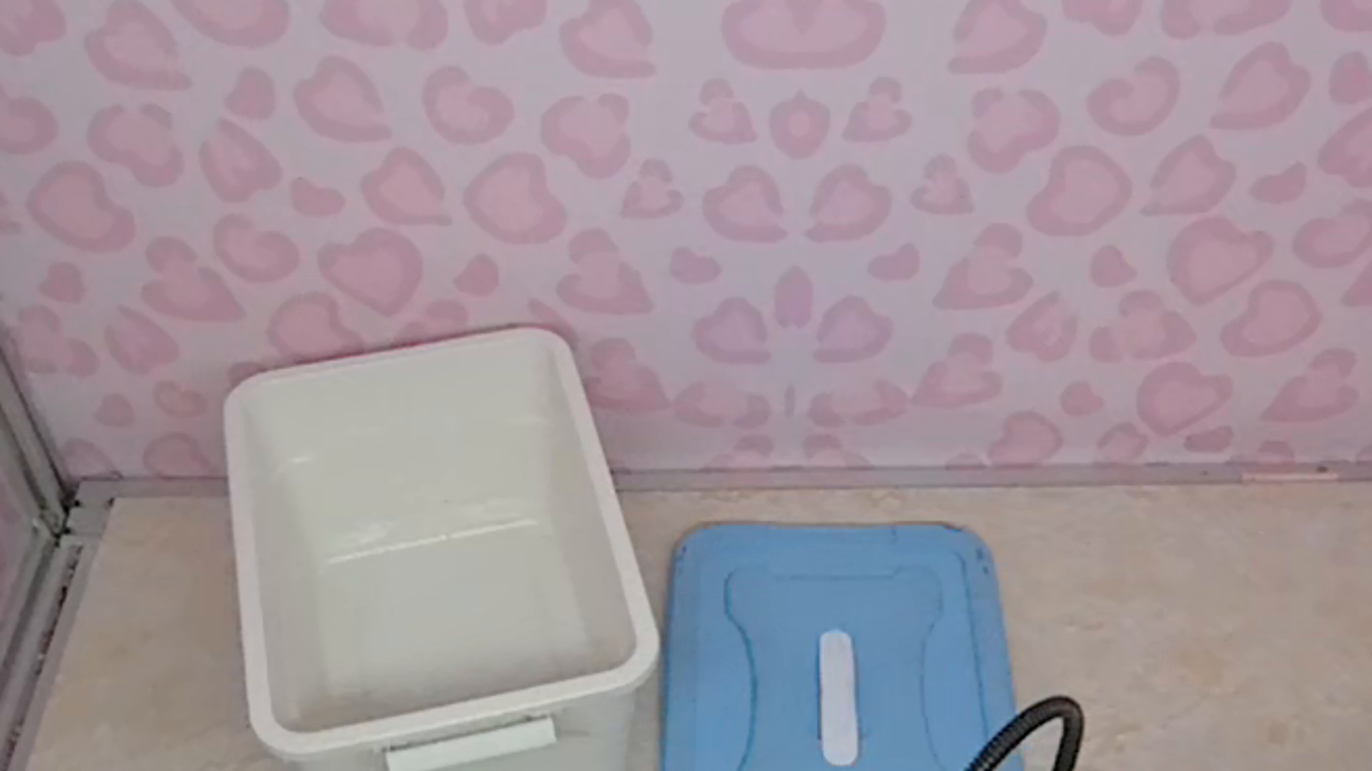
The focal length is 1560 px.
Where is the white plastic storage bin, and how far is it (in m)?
(441, 605), 1.154 m
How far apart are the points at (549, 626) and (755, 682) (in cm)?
16.1
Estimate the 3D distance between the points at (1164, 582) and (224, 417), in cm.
68.8
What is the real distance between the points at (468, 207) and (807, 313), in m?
0.257
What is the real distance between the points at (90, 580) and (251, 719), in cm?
38.8
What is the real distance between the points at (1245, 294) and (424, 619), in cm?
64.6
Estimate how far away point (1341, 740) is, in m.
1.081
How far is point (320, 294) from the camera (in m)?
1.135
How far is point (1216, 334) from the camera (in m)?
1.172
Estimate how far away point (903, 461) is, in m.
1.262
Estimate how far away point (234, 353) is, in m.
1.164
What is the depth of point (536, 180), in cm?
106.5
